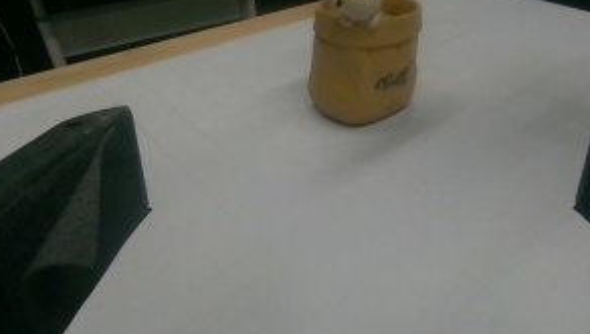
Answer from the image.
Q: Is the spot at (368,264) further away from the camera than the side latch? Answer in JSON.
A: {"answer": null}
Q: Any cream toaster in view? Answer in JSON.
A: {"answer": false}
Q: distance camera the spot at (53,215)
Report lengths in centimetres. Answer in JSON.
A: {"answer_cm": 6.7}
Q: Are the camera and the spot at (401,35) separated by more than 20 centimetres? Answer in JSON.
A: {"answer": true}
Q: Tell me how far into the scene the pot sits, measured from the camera. Report lengths in centimetres. Answer in JSON.
A: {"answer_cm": 34.8}
